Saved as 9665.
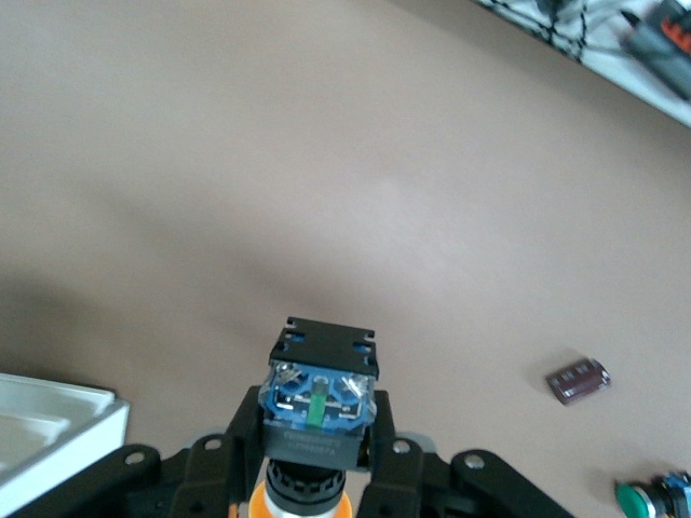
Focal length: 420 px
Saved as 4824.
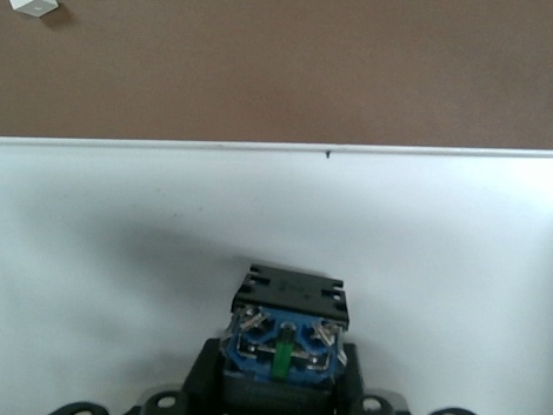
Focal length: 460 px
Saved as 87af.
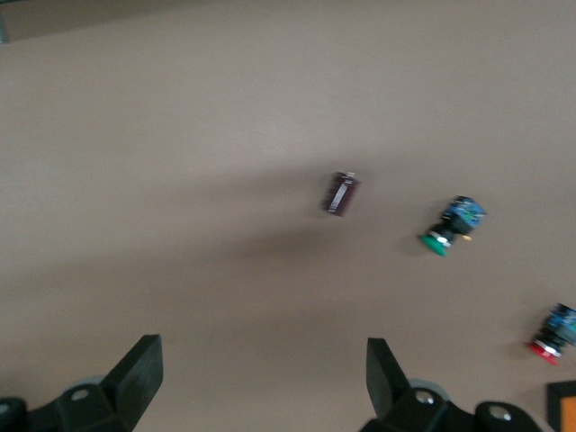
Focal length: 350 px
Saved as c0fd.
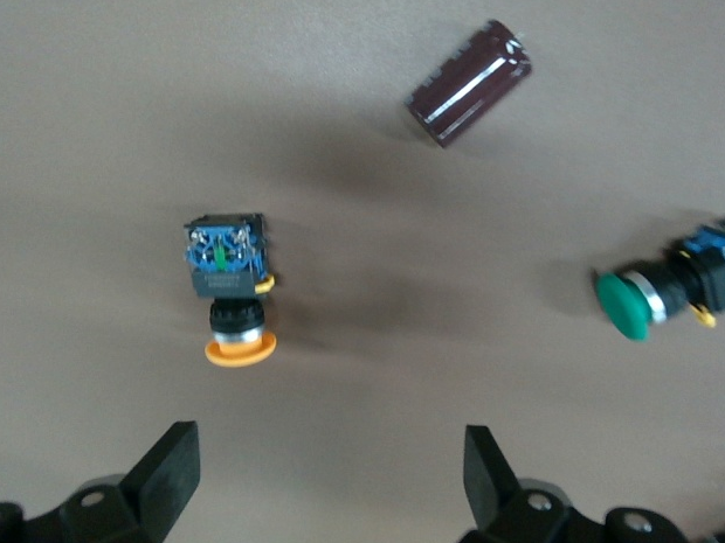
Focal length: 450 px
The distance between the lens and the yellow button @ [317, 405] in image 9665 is 5 inches.
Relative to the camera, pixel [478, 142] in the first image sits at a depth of 17 inches.
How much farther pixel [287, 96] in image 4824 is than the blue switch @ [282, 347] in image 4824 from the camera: 10 inches.
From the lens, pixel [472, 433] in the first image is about 18 inches away.
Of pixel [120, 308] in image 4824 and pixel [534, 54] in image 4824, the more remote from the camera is pixel [534, 54] in image 4824.
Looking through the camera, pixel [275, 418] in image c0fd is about 12 inches away.
